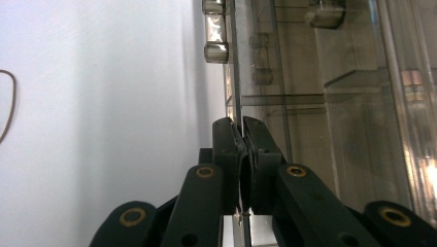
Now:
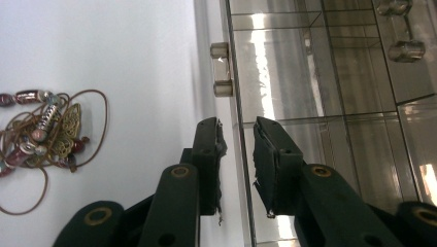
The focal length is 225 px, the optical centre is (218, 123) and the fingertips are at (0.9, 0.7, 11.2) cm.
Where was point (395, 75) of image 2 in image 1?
[320, 47]
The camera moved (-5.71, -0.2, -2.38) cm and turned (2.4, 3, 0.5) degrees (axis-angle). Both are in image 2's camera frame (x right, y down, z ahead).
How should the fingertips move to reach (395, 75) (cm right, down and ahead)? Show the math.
In image 1: (320, 47)
Lens distortion: small
Without the rotation = (320, 47) rotated by (-2.4, -3, -0.5) degrees = (304, 58)
Shift in x = 304 - 395 = -91 px
Pixels from centre = 304 - 218 = 86 px
Depth = (focal length · move right - pixels from centre · move ahead) / shift = (225 · (-5.71) - 86 · (-2.38)) / (-91) = (-1284.75 - (-204.68)) / (-91) = -1080.07 / (-91) = 11.9 cm
Right of the camera ≈ 9.5 cm
Down from the camera ≈ -2.6 cm
Offset = (right, down, depth) - fingertips = (9.5, -2.6, 11.9) - (0.9, 0.7, 11.2) = (8.6, -3.3, 0.7) cm
Between the fingers? no
